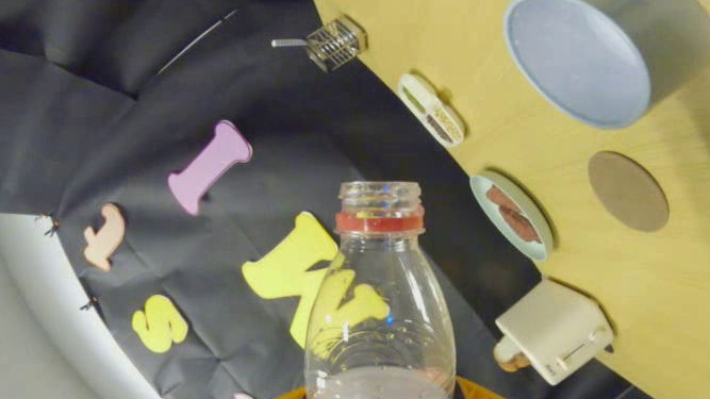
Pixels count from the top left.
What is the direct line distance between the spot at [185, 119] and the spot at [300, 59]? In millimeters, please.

About 416 millimeters.

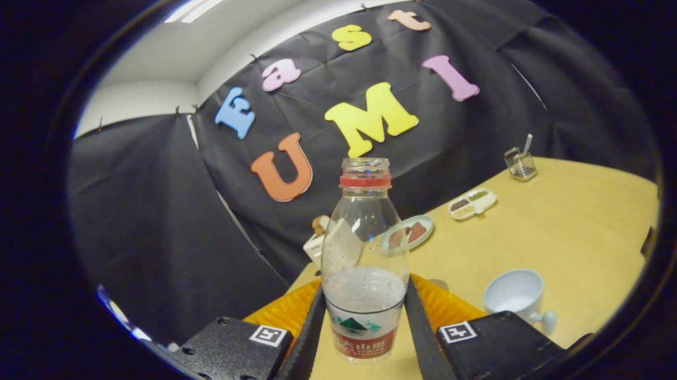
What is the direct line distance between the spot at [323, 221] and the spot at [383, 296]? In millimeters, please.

About 607 millimeters.

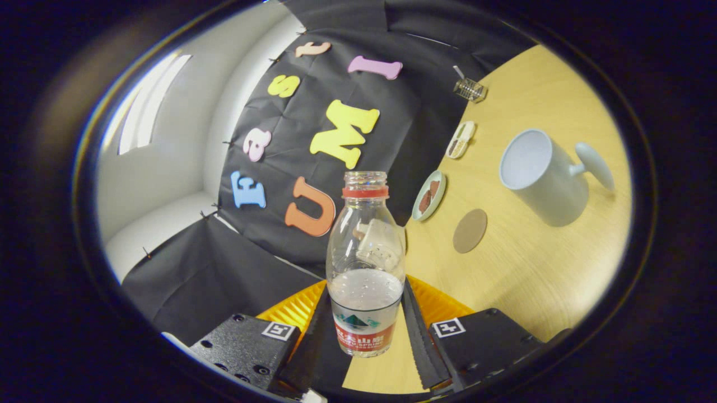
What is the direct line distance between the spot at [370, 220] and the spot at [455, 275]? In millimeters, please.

About 301 millimeters.

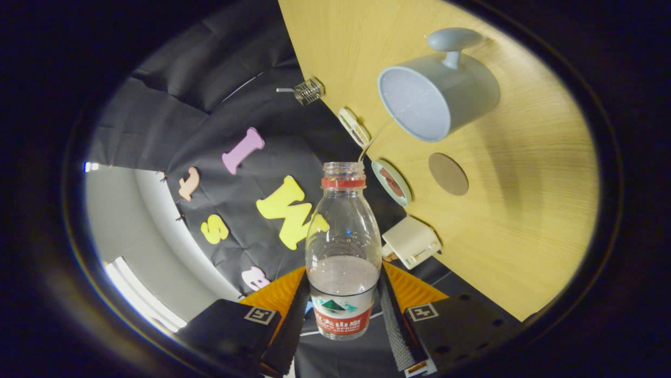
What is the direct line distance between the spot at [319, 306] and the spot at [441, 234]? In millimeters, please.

About 542 millimeters.

